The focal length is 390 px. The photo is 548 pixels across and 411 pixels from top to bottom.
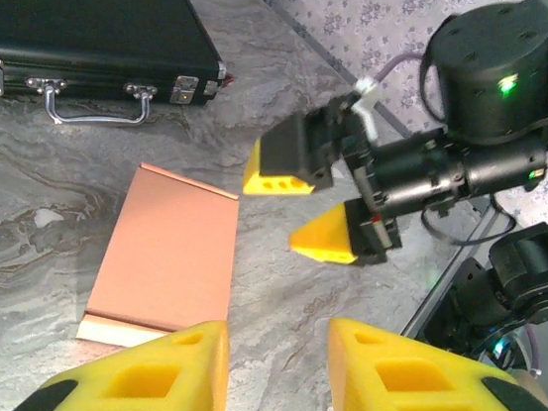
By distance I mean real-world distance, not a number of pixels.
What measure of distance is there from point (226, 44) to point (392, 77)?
34.8cm

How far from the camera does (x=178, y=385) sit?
6.3 cm

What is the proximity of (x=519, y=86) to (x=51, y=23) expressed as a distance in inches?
16.30

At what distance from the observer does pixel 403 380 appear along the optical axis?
7.2 cm

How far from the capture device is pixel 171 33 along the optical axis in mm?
463

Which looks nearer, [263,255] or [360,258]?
[360,258]

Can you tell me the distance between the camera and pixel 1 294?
0.28m

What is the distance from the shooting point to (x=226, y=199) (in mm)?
373

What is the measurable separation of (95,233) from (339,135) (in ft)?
0.75

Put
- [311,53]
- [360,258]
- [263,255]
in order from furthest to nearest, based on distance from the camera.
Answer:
[311,53]
[263,255]
[360,258]

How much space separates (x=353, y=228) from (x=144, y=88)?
0.911 feet

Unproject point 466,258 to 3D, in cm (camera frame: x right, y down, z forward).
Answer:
(28.3, 7.8, 57.2)

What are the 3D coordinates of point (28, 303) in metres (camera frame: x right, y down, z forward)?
(-0.184, 0.073, 0.289)

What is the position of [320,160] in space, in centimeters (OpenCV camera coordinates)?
(3.0, -2.9, 25.4)

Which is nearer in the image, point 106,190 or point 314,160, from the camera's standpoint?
point 314,160

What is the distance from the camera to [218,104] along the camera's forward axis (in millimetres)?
528

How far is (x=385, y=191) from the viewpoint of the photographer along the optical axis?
26.7 centimetres

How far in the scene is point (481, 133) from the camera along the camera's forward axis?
0.744 ft

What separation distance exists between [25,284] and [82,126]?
7.14 inches

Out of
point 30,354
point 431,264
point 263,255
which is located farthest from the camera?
point 431,264

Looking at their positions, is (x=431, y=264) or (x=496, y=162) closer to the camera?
(x=496, y=162)

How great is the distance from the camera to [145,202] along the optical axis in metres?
0.33

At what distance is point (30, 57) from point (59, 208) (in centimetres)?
14.6
